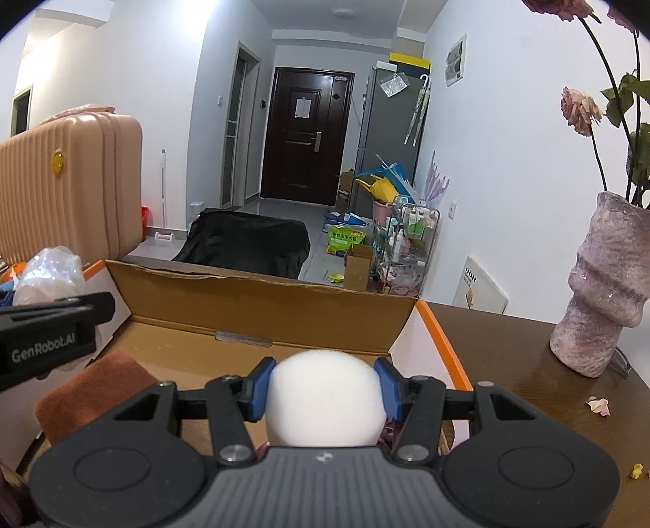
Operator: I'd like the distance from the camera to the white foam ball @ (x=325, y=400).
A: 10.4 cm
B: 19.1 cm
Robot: A
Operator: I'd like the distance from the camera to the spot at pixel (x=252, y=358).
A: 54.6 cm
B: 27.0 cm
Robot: B
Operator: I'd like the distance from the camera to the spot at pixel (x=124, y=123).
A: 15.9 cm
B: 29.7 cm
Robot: B
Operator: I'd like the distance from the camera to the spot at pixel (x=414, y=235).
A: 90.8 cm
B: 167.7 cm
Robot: B
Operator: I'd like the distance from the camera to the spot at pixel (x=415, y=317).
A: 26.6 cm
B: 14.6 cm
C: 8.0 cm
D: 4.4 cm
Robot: A
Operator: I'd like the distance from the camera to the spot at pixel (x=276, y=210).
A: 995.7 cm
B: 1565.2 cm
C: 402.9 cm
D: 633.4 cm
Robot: C
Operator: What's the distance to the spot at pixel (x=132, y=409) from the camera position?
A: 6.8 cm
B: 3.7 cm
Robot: A
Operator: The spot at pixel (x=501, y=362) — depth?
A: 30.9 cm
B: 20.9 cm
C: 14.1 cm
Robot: A
